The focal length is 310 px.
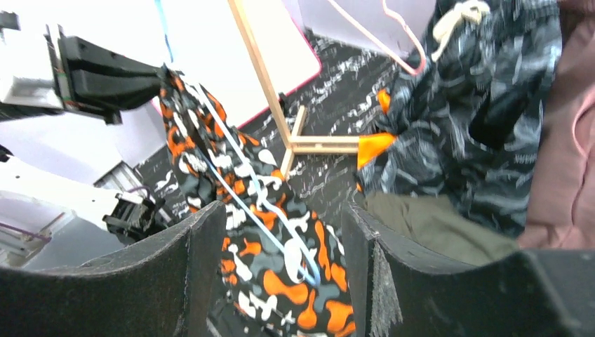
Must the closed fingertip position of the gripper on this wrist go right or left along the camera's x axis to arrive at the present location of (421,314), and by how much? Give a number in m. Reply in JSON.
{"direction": "right", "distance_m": 0.032}

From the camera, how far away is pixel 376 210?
518 millimetres

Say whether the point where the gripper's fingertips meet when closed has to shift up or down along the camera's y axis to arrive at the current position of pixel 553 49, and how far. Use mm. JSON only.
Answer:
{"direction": "up", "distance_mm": 118}

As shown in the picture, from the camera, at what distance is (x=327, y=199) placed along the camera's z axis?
0.632 metres

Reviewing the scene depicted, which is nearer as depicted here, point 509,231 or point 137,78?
point 137,78

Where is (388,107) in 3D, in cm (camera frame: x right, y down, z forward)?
(19.6, -14.0, 65.9)

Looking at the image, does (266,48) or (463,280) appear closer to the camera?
(463,280)

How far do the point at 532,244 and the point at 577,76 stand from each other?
263 mm

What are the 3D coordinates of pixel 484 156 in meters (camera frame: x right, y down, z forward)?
(0.227, -0.019, 0.368)

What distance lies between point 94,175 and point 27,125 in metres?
0.200

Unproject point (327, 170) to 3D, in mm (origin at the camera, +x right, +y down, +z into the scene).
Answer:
(65, -3, 677)

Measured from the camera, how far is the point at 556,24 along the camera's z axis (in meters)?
0.247

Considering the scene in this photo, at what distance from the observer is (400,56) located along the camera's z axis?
0.851m

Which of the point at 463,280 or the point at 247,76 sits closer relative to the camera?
the point at 463,280

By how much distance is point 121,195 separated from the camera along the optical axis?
568 mm

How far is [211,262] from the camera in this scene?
12.2 cm

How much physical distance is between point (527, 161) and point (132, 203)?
24.25 inches

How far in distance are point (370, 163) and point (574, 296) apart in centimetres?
61.6

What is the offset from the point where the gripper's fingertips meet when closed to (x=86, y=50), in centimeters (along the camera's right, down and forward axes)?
(-19.4, -13.3, 13.7)

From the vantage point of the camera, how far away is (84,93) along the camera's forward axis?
28.1 cm

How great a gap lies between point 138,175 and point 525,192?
2.770 ft

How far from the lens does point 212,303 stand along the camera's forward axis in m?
0.561

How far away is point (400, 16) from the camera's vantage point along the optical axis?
779 millimetres

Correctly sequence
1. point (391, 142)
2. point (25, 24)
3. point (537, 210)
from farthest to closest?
point (391, 142) → point (537, 210) → point (25, 24)

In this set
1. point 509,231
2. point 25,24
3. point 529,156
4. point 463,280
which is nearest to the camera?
point 463,280

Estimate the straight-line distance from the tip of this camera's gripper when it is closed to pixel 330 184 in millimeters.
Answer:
509

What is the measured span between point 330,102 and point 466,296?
2.575 ft
